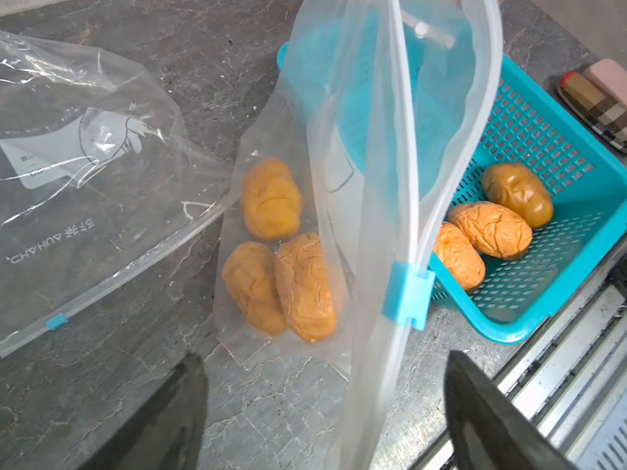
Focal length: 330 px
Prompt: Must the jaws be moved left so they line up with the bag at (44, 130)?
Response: Yep

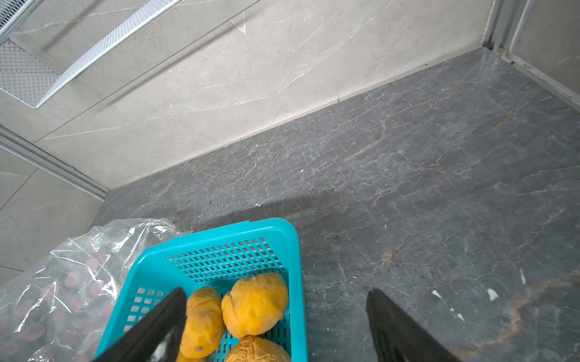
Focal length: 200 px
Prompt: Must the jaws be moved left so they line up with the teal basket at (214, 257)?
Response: Yep

